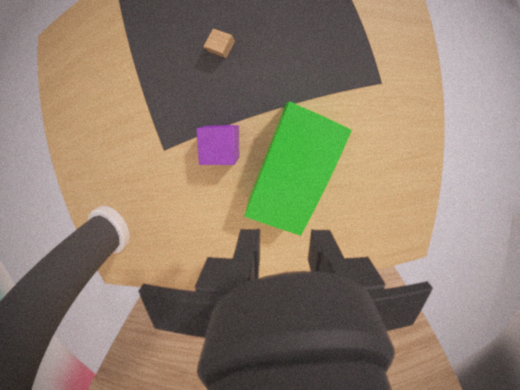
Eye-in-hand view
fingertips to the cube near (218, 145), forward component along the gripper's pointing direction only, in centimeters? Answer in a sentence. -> The approach-axis offset between the TCP and the cube near (218, 145) is 12.5 cm.
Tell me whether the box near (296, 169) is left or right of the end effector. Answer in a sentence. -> Relative to the gripper, the box near (296, 169) is on the right.
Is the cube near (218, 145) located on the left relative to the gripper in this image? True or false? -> true
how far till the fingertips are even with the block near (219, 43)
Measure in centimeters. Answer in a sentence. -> Measured along the approach axis, the fingertips are short of the block near (219, 43) by 13.6 cm.
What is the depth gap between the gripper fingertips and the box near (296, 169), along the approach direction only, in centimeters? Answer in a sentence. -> The box near (296, 169) lies ahead of the gripper tips, along the gripper axis, by 11.6 cm.
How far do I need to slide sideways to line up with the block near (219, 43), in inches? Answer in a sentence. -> Laterally, the block near (219, 43) lies away from the gripper tips by 2.6 in to the left.
